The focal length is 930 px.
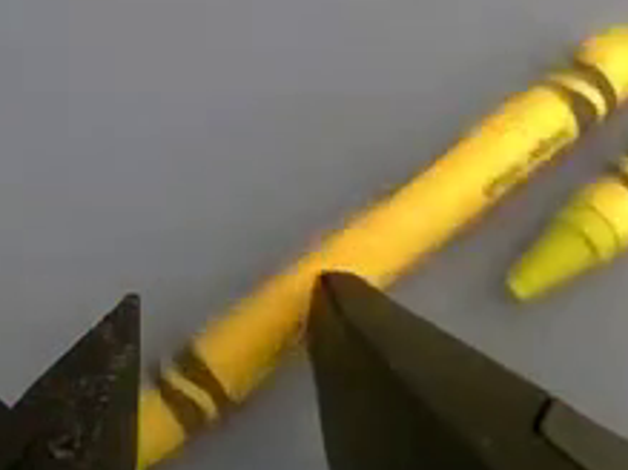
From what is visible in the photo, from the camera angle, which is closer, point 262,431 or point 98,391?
point 98,391

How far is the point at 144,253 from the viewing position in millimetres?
114

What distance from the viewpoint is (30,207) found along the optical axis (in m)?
0.11

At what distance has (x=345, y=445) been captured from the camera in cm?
9.9

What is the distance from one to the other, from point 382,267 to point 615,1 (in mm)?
49

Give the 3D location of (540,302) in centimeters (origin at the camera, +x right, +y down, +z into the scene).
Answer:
(2.7, 0.8, 12.2)

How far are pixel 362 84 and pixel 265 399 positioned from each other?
4.2 centimetres

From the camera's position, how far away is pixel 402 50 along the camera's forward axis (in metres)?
0.12

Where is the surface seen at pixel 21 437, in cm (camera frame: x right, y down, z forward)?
(-2.1, 1.4, 6.4)

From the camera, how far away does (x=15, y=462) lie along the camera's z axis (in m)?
0.06

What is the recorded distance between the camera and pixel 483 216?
0.12 meters

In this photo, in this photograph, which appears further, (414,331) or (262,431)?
(262,431)

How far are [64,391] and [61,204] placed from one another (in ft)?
0.15

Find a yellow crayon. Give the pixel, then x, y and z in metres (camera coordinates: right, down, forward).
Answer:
(402,253), at (0.010, 0.002, 0.117)

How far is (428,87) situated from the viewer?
12.4 centimetres

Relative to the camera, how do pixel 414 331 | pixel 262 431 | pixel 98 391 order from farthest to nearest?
pixel 262 431, pixel 414 331, pixel 98 391

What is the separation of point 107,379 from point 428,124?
6.4 centimetres

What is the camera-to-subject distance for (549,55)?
12.8 centimetres
